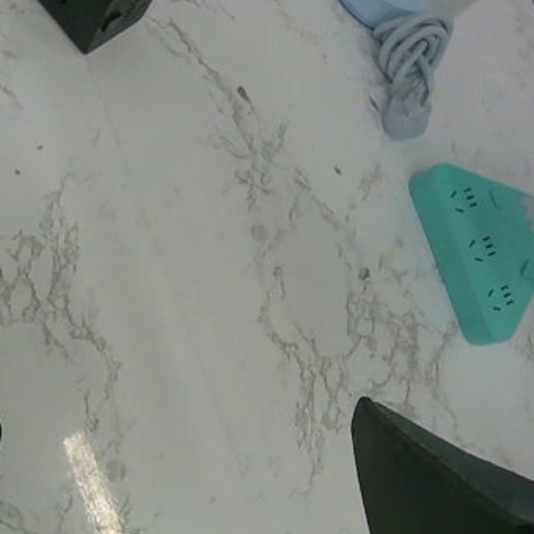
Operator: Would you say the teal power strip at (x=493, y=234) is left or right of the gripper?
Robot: right
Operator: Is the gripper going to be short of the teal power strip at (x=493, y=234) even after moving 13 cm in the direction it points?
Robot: Yes.
